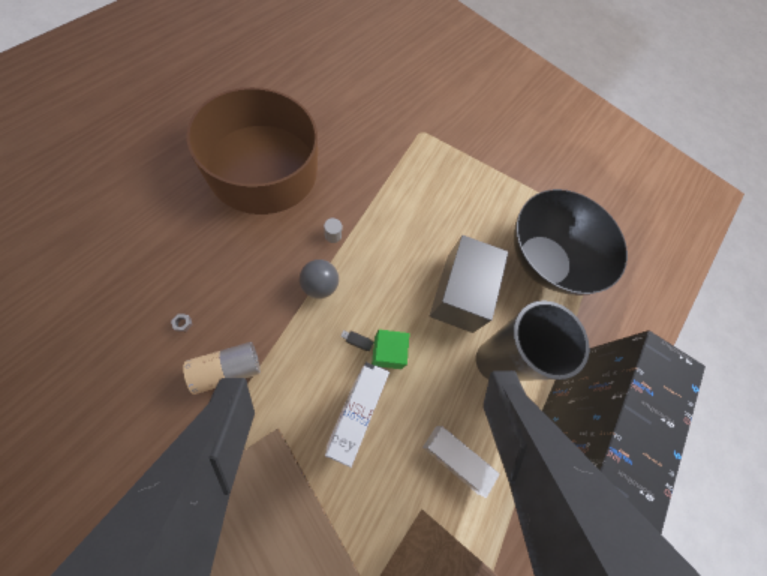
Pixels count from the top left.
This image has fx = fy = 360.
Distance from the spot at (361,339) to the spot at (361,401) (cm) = 14.6
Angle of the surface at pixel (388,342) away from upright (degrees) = 90
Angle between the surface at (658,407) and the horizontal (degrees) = 0
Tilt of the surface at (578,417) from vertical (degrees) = 0
